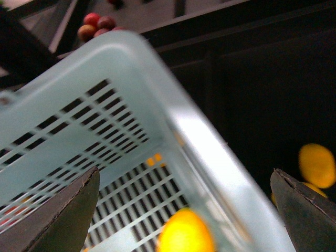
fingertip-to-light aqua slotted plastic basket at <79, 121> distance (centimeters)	15.6
